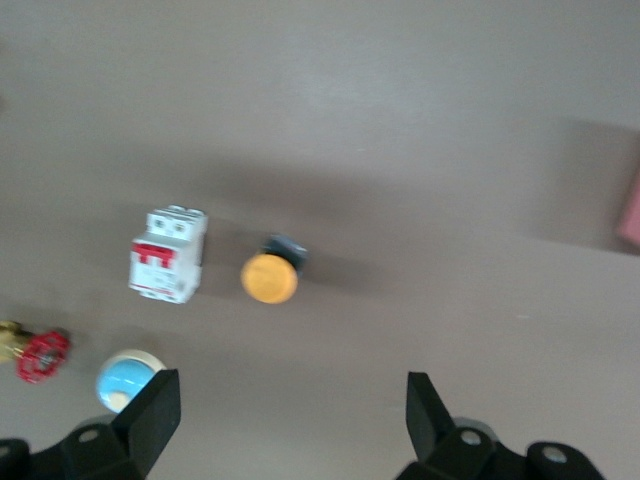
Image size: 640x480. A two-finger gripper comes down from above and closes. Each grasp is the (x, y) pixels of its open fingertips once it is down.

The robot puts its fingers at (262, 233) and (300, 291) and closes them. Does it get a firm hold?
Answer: Yes

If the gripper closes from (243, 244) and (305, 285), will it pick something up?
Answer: Yes

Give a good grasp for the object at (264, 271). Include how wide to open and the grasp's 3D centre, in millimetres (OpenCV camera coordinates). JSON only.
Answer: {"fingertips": [[240, 254], [307, 278]], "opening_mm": 60, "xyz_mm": [-41, 21, 328]}

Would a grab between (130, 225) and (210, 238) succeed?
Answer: Yes

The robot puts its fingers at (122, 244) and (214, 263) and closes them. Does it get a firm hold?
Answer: Yes

